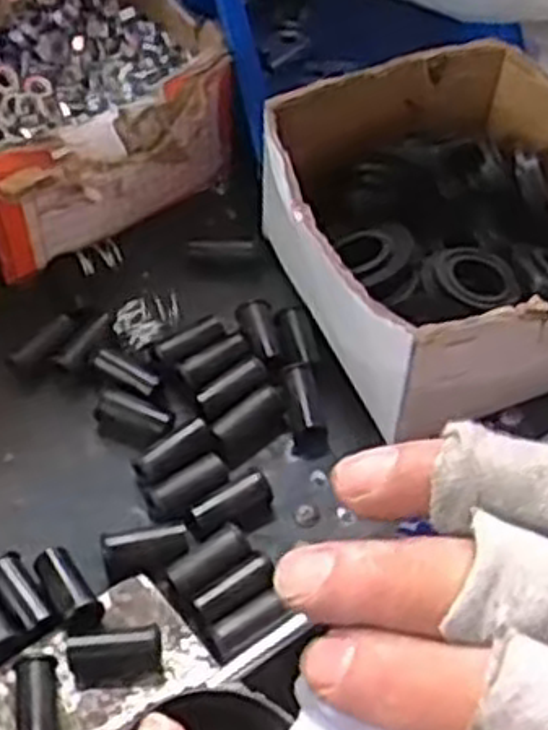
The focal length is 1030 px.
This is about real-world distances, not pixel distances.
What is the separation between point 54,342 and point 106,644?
0.141 meters

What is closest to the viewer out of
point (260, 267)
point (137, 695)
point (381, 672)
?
point (381, 672)

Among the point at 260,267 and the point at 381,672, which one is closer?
the point at 381,672

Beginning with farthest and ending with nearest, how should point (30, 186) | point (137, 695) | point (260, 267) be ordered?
point (260, 267)
point (30, 186)
point (137, 695)

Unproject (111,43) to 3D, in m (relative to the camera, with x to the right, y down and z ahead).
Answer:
(-0.081, -0.160, 0.518)

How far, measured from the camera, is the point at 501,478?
19.6cm

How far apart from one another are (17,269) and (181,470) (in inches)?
5.19

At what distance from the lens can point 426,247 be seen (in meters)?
0.468

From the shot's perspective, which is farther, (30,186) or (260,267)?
(260,267)

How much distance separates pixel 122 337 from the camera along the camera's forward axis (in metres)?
0.450

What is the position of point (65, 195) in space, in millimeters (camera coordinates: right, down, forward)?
(-90, -73, 450)

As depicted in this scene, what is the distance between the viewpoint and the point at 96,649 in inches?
14.42

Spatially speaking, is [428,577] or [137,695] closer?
[428,577]

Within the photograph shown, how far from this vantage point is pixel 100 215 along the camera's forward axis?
1.527 ft

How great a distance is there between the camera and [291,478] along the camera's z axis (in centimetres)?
43.1

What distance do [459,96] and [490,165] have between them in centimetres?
4.0

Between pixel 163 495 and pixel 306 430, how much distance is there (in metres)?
0.066

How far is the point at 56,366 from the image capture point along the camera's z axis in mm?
444

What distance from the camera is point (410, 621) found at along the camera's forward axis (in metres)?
0.191

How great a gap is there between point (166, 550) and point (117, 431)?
6.2cm

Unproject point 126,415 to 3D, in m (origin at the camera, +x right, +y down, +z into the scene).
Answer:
(-0.062, 0.021, 0.429)

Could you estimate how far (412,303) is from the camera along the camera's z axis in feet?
1.405
